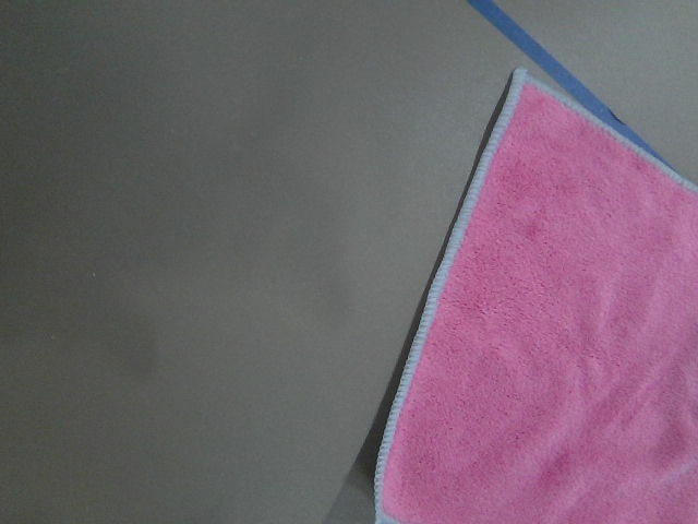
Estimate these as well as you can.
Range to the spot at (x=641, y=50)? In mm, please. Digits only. 299
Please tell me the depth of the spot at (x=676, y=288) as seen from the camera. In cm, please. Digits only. 30.7
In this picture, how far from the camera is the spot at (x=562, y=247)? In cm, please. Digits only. 28.1
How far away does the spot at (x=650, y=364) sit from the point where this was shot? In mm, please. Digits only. 300
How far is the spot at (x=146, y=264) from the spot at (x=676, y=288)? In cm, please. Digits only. 30.0
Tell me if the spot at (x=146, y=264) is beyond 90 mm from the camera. Yep
